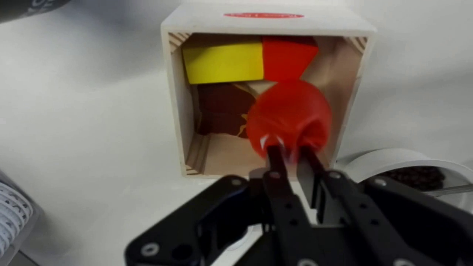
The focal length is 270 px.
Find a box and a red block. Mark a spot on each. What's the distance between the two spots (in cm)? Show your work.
Box: at (207, 20), depth: about 16.5 cm
Red block: at (288, 57), depth: about 20.0 cm
Gap in the image plane: about 5.7 cm
Depth gap = 20.0 - 16.5 = 3.5 cm
Straight-line distance = sqrt(gap in the image plane^2 + depth gap^2) = sqrt(5.7^2 + 3.5^2) = 6.7 cm
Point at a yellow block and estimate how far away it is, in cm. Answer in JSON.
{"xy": [225, 62], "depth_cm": 20.0}
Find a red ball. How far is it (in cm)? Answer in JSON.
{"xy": [290, 107], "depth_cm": 16.9}
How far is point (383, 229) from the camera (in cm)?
8.5
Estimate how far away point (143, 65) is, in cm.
24.0
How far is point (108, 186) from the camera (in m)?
0.338
